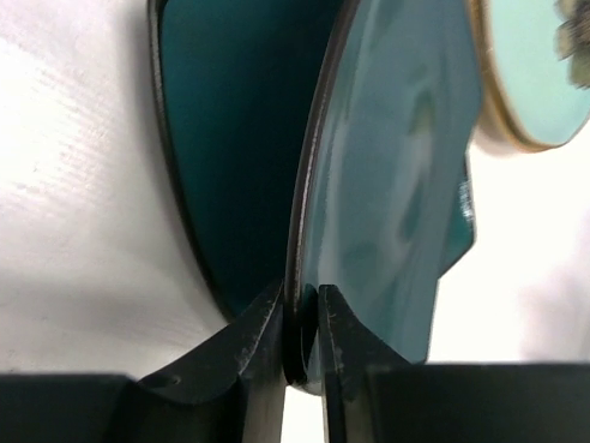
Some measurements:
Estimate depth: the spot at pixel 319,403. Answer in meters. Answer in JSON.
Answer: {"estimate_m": 0.252}
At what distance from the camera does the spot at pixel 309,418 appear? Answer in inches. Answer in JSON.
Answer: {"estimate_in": 9.8}
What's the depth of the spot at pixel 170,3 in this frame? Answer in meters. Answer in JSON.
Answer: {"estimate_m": 0.164}
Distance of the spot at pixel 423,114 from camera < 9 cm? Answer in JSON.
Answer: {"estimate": false}
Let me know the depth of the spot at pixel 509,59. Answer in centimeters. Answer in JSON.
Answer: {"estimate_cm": 29.3}
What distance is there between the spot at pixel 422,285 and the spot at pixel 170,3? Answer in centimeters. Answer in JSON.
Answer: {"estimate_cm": 16.3}
